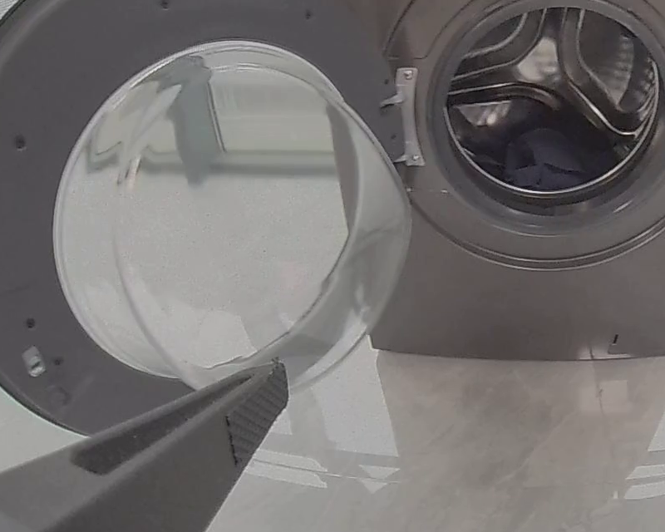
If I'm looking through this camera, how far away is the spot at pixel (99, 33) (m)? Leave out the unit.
0.249
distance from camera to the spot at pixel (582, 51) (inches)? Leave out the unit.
23.3
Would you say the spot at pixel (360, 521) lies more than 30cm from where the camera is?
Yes
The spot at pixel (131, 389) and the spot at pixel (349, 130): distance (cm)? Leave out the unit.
28.4
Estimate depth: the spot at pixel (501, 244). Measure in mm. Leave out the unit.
581
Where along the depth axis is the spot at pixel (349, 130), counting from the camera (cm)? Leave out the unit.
37.4
